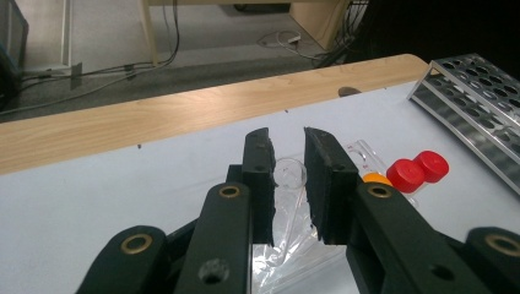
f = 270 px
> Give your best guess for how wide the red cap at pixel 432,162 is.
2.0 cm
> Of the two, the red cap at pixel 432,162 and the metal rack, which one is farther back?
The metal rack
